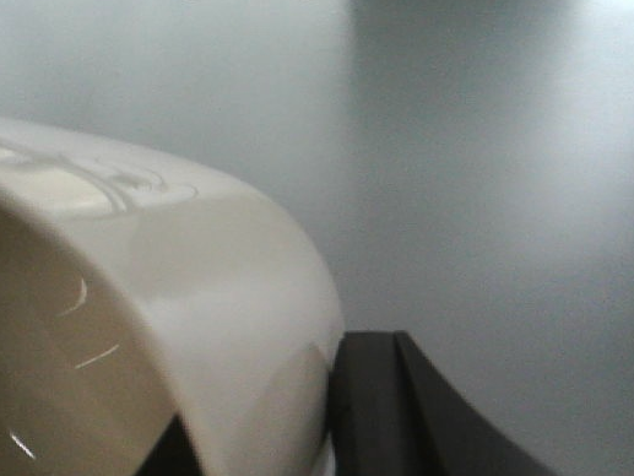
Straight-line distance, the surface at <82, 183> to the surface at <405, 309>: four feet.
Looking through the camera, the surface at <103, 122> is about six feet away.
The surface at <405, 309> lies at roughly four feet from the camera.
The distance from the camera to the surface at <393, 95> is five feet.
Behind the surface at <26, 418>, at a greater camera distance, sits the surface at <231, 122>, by five feet.
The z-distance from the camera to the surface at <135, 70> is six feet.
